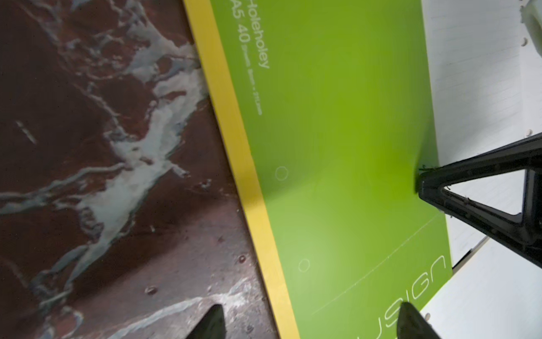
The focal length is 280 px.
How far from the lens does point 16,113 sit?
3.99 inches

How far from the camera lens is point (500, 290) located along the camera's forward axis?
262 millimetres

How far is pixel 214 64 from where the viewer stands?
4.87 inches

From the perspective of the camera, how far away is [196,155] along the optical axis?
0.413 ft

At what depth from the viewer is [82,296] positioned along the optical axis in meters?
0.115

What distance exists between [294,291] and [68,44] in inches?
5.44

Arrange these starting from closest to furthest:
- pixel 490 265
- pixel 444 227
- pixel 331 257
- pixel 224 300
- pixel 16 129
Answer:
pixel 16 129, pixel 224 300, pixel 331 257, pixel 444 227, pixel 490 265

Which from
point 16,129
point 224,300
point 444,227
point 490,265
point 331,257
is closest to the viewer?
point 16,129

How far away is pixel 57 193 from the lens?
108mm

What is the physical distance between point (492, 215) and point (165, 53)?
200mm

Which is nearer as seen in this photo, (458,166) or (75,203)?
(75,203)

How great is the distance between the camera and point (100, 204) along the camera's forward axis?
4.48 inches

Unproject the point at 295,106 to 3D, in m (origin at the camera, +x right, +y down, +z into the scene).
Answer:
(0.013, -0.030, 0.141)

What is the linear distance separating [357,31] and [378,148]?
67mm

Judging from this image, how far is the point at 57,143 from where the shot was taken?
0.107 meters

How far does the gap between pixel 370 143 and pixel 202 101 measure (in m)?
0.100

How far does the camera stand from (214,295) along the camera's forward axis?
0.446 ft

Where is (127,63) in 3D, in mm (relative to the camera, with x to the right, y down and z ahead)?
(-52, -37, 112)

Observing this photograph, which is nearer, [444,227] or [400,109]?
[400,109]

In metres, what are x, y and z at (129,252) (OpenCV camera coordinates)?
(-0.053, 0.030, 0.120)

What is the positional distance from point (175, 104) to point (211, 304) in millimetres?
84

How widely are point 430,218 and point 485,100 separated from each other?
0.113 m

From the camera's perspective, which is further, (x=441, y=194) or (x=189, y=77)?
(x=441, y=194)
